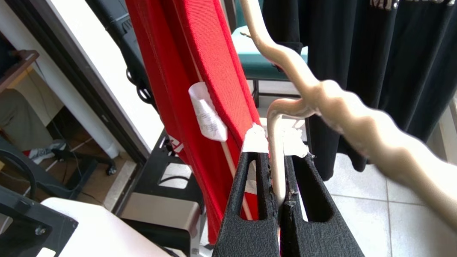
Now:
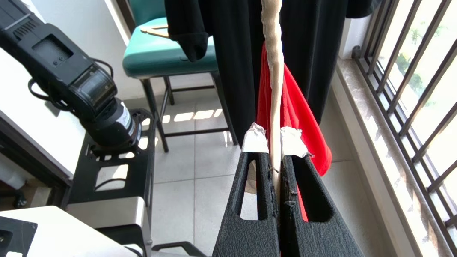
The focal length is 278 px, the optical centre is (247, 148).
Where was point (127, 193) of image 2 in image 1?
[185, 195]
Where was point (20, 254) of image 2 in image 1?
[53, 252]
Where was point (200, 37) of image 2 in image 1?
[293, 46]
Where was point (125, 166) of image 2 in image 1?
[190, 167]
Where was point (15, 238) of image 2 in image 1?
[53, 235]
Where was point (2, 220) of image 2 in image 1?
[47, 213]
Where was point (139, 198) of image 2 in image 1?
[195, 204]
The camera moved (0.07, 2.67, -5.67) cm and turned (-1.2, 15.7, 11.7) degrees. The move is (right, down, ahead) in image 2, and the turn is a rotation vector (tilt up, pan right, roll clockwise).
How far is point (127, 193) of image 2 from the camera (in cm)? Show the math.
Match in image 1: (185, 195)
Lens distortion: small
Corrected for the turn = (185, 195) rotated by (1.2, -15.7, -11.7) degrees = (110, 215)
Shift in y = 215 - 193 = 22 px
Pixels from centre = 215 - 148 = 67 px
Depth = (focal length * move down - pixels from centre * move ahead) / shift = (278 * 2.67 - 67 * (-5.67)) / 22 = (742.26 - (-379.89)) / 22 = 1122.15 / 22 = 51.0 cm
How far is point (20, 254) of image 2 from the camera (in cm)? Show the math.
Match in image 1: (53, 252)
Lens distortion: small
Corrected for the turn = (53, 252) rotated by (1.2, -15.7, -11.7) degrees = (-52, 328)
Shift in y = 328 - 254 = 74 px
Pixels from centre = 328 - 148 = 180 px
Depth = (focal length * move down - pixels from centre * move ahead) / shift = (278 * 2.67 - 180 * (-5.67)) / 74 = (742.26 - (-1020.6)) / 74 = 1762.86 / 74 = 23.8 cm
